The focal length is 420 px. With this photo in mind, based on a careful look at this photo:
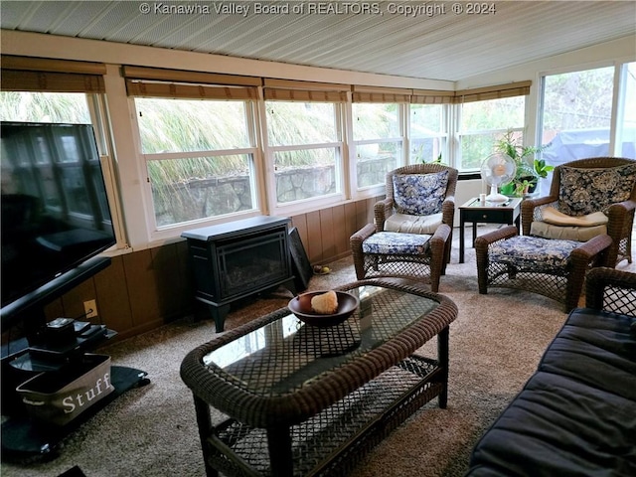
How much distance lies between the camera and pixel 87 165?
2234 mm

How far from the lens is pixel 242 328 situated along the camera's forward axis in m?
1.78

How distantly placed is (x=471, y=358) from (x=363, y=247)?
1399 mm

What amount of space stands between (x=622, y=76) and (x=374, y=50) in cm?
301

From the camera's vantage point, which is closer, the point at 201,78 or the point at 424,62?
the point at 201,78

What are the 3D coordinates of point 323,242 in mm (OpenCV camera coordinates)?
(56, 46, 4285)

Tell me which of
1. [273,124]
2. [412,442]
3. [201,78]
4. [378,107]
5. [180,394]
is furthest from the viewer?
[378,107]

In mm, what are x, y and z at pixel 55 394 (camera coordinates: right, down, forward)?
(-1148, 679, 1825)

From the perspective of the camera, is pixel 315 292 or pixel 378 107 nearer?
pixel 315 292

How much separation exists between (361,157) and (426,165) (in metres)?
0.81

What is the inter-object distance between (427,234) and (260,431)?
2.37m

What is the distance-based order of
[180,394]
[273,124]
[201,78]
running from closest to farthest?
1. [180,394]
2. [201,78]
3. [273,124]

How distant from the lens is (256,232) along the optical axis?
10.00ft

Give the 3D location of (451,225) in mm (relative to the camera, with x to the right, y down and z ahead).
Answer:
(1193, -120, 3730)

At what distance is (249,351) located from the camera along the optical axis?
158 centimetres

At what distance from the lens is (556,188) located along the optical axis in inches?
149

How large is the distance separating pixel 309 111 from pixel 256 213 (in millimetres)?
1200

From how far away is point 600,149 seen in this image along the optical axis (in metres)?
4.86

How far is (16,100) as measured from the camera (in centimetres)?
235

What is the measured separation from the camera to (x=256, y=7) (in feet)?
7.73

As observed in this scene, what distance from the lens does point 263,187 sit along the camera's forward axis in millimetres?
3693

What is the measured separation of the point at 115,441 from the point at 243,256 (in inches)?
57.0

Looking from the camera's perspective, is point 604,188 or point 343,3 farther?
point 604,188
